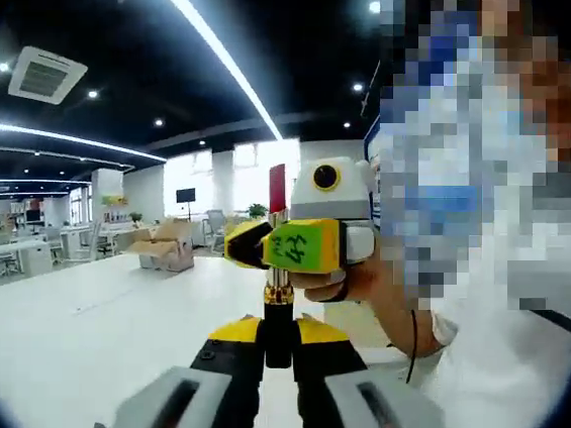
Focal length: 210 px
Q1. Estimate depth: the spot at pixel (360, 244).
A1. Close to 0.13 meters.

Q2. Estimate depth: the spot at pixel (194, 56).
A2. Close to 1.97 meters.

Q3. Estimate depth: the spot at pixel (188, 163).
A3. Close to 5.33 meters.

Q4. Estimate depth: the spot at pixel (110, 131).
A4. Close to 3.14 meters.

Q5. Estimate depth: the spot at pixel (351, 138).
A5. Close to 4.94 meters.

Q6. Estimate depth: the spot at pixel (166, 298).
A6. Close to 0.50 meters.

